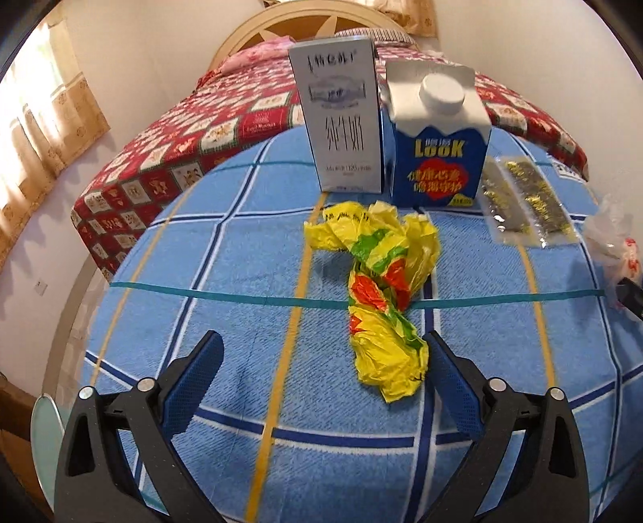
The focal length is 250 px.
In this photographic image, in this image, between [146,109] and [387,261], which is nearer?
[387,261]

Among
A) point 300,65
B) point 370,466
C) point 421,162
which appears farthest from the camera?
point 421,162

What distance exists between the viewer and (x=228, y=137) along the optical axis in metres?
0.411

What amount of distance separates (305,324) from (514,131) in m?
0.501

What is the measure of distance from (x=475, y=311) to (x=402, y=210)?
95 millimetres

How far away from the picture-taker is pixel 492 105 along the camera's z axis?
329 mm

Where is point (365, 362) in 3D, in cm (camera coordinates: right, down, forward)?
(2.0, 4.5, 10.8)

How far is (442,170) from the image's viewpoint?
0.159m

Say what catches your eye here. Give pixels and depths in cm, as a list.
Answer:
- blue carton [438, 149]: 14.6 cm
- white carton [338, 117]: 15.4 cm
- crumpled yellow wrapper [382, 298]: 11.7 cm

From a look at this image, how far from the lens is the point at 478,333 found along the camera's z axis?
0.118 m

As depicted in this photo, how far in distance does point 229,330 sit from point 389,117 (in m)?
0.174

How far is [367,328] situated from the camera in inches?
4.39

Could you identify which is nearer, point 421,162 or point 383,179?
point 421,162

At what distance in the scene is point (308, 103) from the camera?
0.148 meters

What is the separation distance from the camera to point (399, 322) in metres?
0.111

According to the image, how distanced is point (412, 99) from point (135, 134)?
2478mm

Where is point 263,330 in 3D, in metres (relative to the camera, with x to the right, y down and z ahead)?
(-0.035, 0.039, 0.141)

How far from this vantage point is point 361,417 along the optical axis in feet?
0.344
